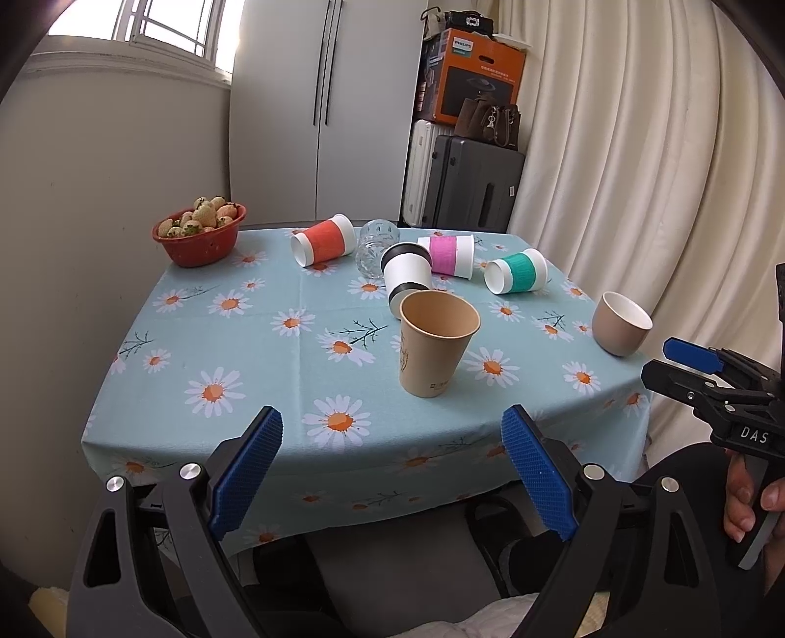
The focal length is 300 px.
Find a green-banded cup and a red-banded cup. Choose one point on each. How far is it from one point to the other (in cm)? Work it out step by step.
Green-banded cup: pixel (518, 271), depth ≈ 44.0 cm
Red-banded cup: pixel (324, 241), depth ≈ 45.0 cm
Offset in the image plane ≈ 30.5 cm
Depth offset = 45.0 - 44.0 = 1.0 cm
Total distance = sqrt(offset in the image plane^2 + depth offset^2) = sqrt(30.5^2 + 1.0^2) = 30.5 cm
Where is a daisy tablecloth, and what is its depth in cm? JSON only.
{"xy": [275, 354], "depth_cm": 31.4}
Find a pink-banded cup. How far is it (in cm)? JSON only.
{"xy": [449, 255], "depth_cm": 46.0}
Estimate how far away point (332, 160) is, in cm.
144.8
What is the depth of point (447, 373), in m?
0.274
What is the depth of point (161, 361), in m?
0.273
